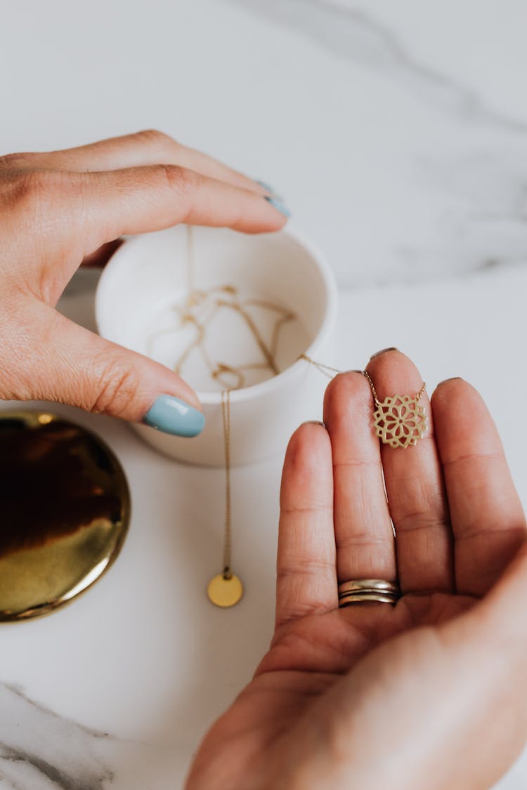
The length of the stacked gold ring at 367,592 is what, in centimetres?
2 centimeters
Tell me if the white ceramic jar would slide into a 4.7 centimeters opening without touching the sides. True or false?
False
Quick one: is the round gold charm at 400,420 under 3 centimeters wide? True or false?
True
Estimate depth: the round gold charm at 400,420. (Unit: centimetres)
36 centimeters
